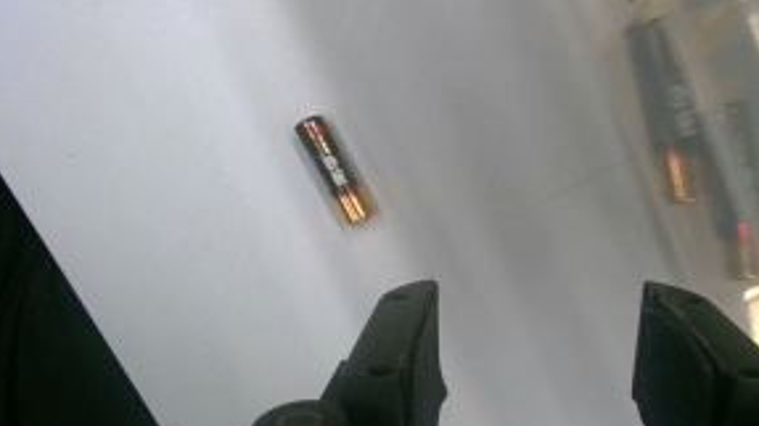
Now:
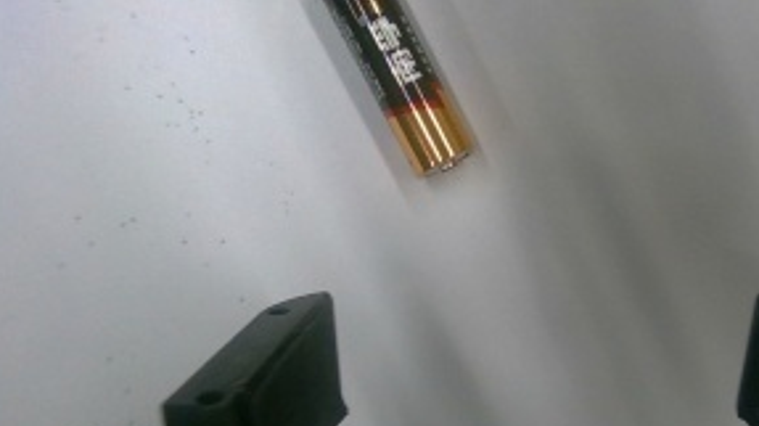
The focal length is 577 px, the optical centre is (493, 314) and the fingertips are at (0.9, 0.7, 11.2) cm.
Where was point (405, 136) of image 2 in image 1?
[341, 208]
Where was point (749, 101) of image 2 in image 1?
[520, 184]
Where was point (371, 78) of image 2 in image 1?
[324, 180]
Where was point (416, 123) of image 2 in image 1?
[346, 202]
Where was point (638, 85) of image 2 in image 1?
[461, 177]
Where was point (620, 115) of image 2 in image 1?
[452, 192]
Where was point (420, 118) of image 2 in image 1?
[348, 200]
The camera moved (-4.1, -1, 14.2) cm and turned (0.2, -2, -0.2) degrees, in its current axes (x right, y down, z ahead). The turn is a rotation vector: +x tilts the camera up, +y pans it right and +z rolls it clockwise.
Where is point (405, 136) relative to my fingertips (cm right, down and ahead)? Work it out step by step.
Same point in image 1: (341, 208)
Lens distortion: small
With the camera's turn undone = (341, 208) rotated by (-0.2, 2, 0.2) degrees = (363, 210)
Disparity in y = 210 − 136 = 74 px
Pixels from centre = 210 − 314 = -104 px
Depth = (focal length × move down − pixels from centre × move ahead) ÷ disparity = (577 × (-1) − (-104) × 14.2) ÷ 74 = (-577 − (-1476.8)) ÷ 74 = 899.8 ÷ 74 = 12.2 cm
Right of the camera = (x − centre x) × depth ÷ focal length = (405 − 493) × 12.2 ÷ 577 = -1.9 cm
Down from the camera = (y − centre y) × depth ÷ focal length = (136 − 314) × 12.2 ÷ 577 = -3.8 cm
Offset = (right, down, depth) − fingertips = (-1.9, -3.8, 12.2) − (0.9, 0.7, 11.2) = (-2.8, -4.5, 1.0) cm
Would closing now pinch that exact spot? no
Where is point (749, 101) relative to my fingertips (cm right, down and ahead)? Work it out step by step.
Same point in image 1: (520, 184)
Lens distortion: small
With the camera's turn undone = (520, 184) rotated by (-0.2, 2, 0.2) degrees = (541, 186)
Disparity in x = 541 − 749 = -208 px
Pixels from centre = 541 − 493 = 48 px
Depth = (focal length × move right − pixels from centre × move ahead) ÷ disparity = (577 × (-4.1) − 48 × 14.2) ÷ (-208) = (-2365.7 − 681.6) ÷ (-208) = -3047.3 ÷ (-208) = 14.7 cm
Right of the camera = (x − centre x) × depth ÷ focal length = (749 − 493) × 14.7 ÷ 577 = 6.5 cm
Down from the camera = (y − centre y) × depth ÷ focal length = (101 − 314) × 14.7 ÷ 577 = -5.4 cm
Offset = (right, down, depth) − fingertips = (6.5, -5.4, 14.7) − (0.9, 0.7, 11.2) = (5.6, -6.1, 3.5) cm
Would closing now pinch that exact spot? no
